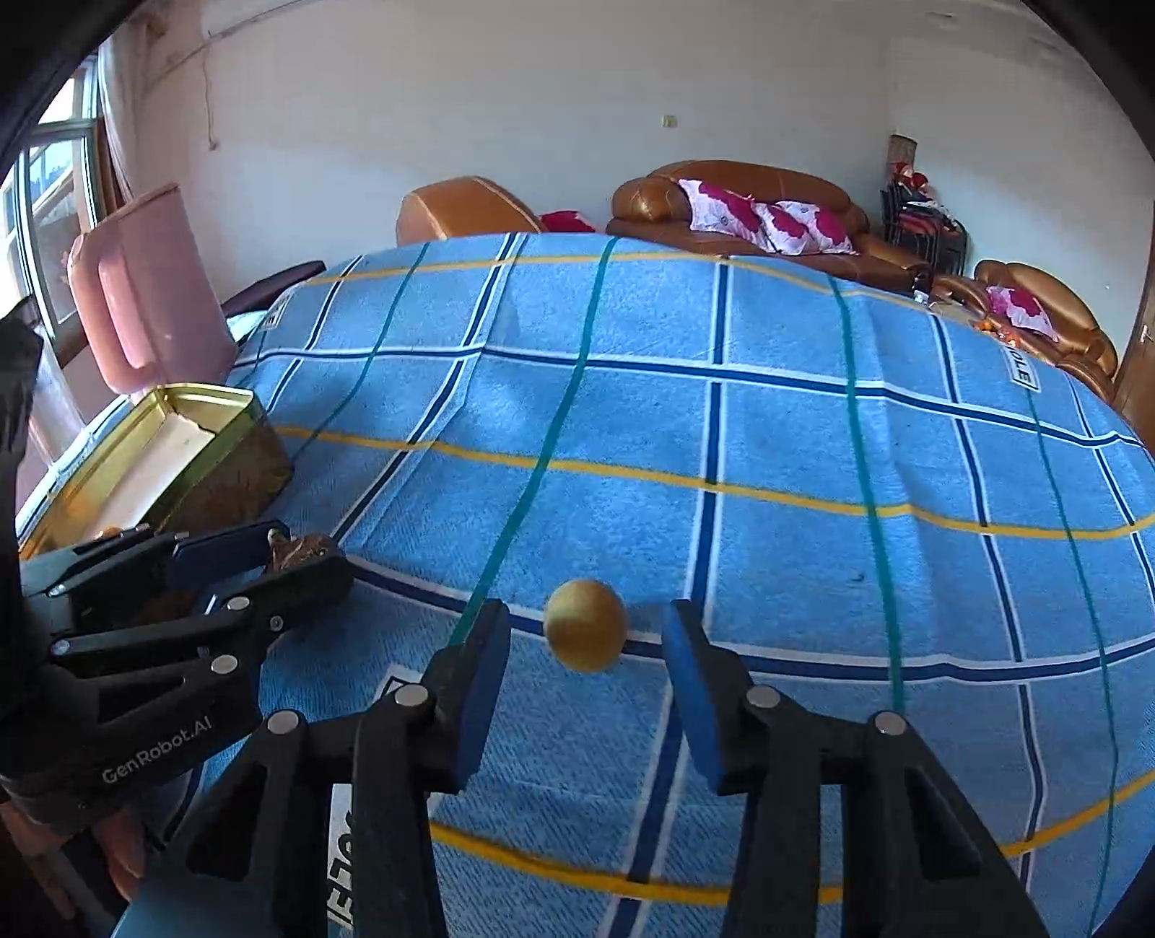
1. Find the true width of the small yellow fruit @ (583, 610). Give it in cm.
2.5 centimeters
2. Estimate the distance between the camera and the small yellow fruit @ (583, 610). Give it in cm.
12.7 centimeters
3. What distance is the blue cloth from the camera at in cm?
20.0 centimeters
